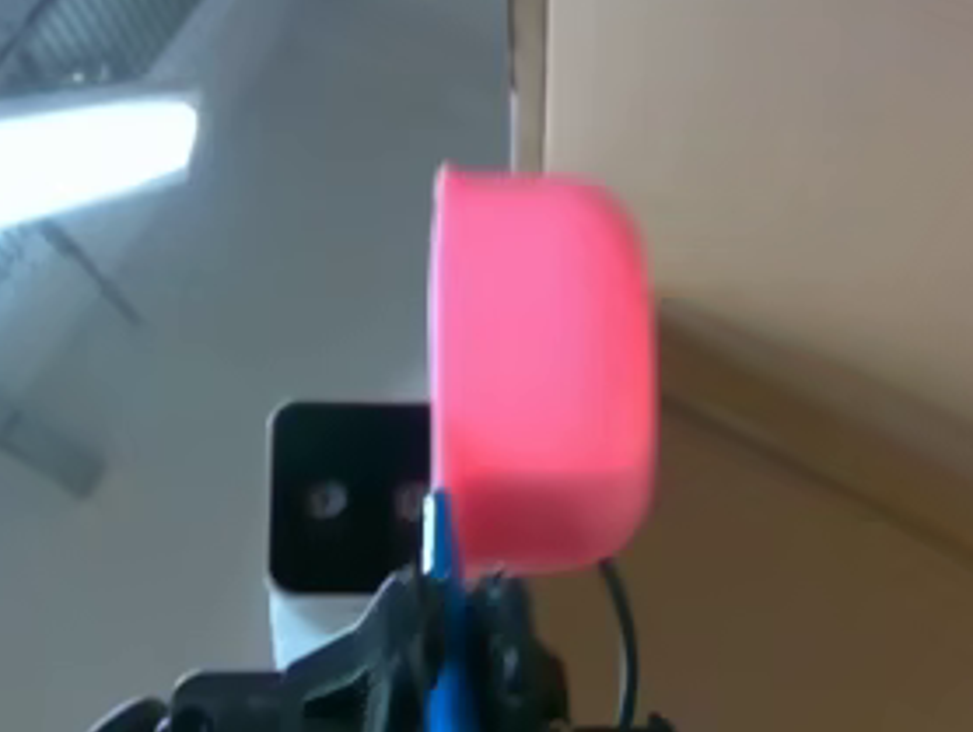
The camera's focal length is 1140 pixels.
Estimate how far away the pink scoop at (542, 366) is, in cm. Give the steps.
Physical size ≈ 6.5 cm
Opposite edges: (542, 176), (542, 572)
Size in pixels = 572 − 176 = 396 px
Distance = focal length × physical size ÷ size in pixels = 1140 × 6.5 ÷ 396 = 18.7 cm
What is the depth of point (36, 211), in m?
1.96
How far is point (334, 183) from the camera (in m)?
2.52
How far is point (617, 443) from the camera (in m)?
0.18
